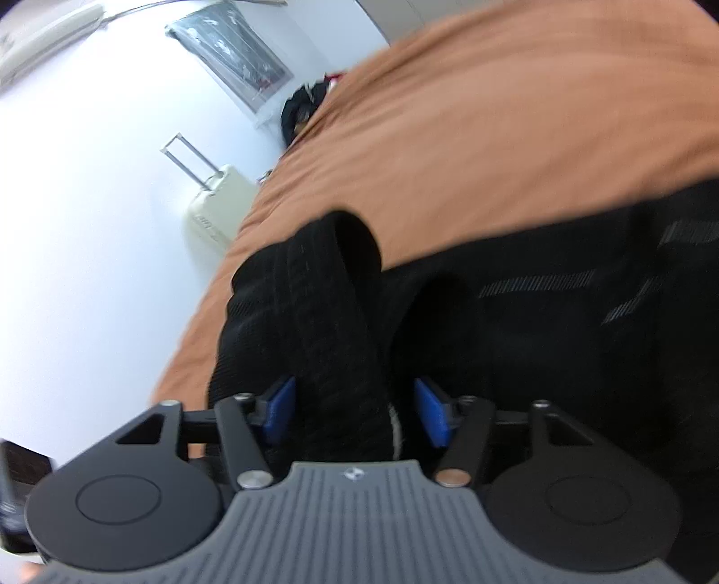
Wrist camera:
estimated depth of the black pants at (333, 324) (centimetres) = 12.7
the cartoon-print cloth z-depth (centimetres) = not in view
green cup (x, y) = no green cup in this image
